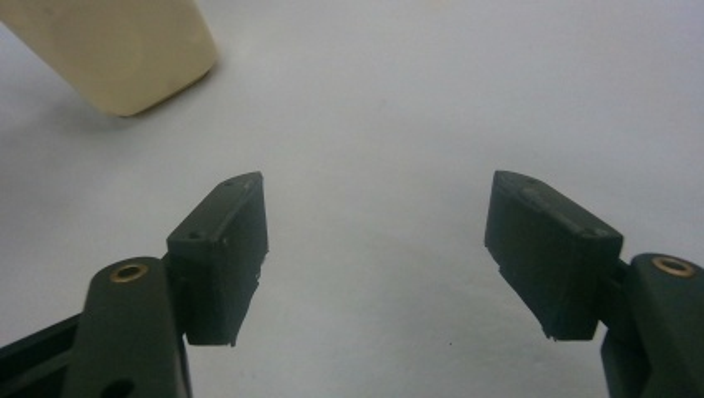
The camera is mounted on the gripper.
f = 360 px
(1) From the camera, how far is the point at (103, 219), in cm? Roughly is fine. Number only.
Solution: 19
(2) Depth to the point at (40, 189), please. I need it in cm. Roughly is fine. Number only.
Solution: 20
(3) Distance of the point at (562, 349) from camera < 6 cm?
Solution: no
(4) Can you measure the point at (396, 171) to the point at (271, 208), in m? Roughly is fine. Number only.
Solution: 0.06
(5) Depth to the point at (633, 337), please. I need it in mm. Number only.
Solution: 63
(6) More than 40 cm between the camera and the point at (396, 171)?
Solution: no
